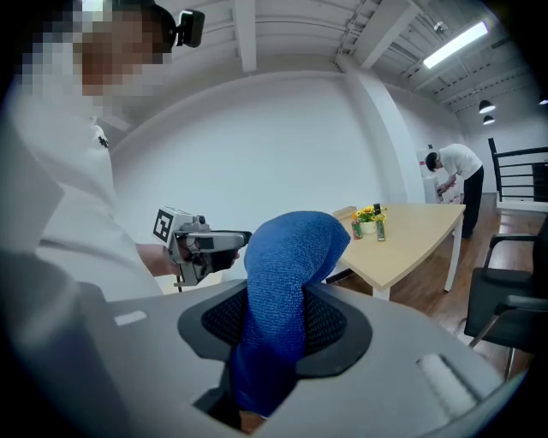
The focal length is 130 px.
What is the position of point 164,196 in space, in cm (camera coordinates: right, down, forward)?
(-125.3, -22.9, 119.6)

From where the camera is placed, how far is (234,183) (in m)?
1.246

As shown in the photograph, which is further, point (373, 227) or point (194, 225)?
point (373, 227)

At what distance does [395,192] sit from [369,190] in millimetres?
393

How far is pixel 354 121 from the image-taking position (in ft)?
4.210

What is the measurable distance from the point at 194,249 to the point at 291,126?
1511 mm

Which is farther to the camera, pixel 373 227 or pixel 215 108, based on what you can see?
pixel 215 108

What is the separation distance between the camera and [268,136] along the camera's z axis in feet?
4.049

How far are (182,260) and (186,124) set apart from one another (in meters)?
1.737

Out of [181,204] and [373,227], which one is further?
[181,204]

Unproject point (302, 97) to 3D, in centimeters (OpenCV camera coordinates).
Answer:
(33.0, -143.5, 121.9)

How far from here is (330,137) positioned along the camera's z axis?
4.205 feet

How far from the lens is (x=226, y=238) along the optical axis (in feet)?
0.649

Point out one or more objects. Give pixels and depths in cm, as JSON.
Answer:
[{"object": "blue cloth", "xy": [288, 283], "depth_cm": 7.8}]

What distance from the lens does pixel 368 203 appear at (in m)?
1.375

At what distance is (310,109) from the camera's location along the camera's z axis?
1.237 metres

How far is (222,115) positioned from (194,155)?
0.541 m

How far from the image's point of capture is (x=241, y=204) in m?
1.269
